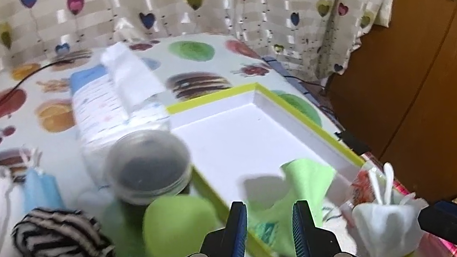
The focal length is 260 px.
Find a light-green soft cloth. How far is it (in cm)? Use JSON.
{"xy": [307, 177], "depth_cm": 17.9}
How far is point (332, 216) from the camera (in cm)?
19.5
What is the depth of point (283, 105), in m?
0.334
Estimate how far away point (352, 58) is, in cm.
101.7
